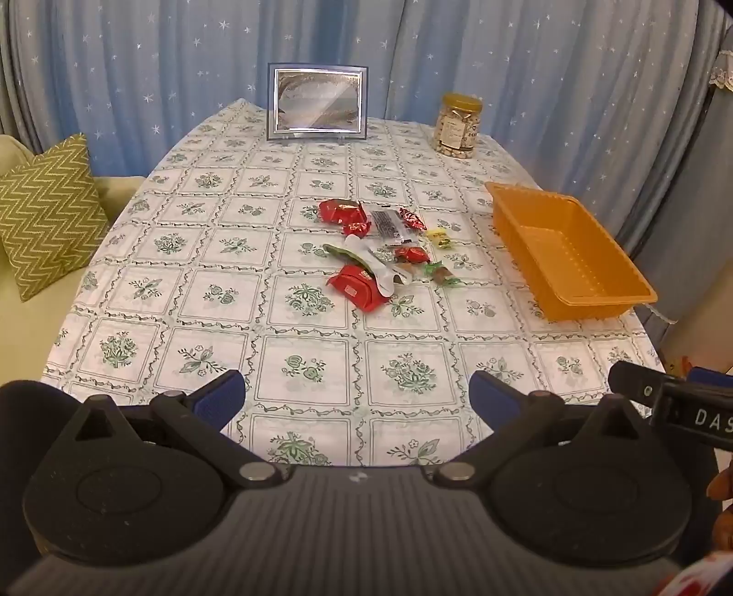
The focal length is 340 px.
(1) Which object is smaller, the red packet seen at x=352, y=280 or the gold-lidded jar, in terms of real physical size?
Solution: The red packet.
(2) For a robot that picked up the red packet, which way would it carry it to reach the orange plastic tray seen at x=576, y=272, left or right in the frame?
Solution: Right.
(3) So to get the gold-lidded jar to the red packet, are we moving it closer to the camera or farther from the camera?
Solution: Closer.
(4) To bring the orange plastic tray seen at x=576, y=272 to the gold-lidded jar, is the motion to the right or to the left in the image?
Solution: Left.
(5) To get the gold-lidded jar to the red packet, which way does it have to go in the frame: down or up?
Solution: Down.
(6) Determine whether the orange plastic tray seen at x=576, y=272 is down or up from the gold-lidded jar in the image.
Solution: Down.
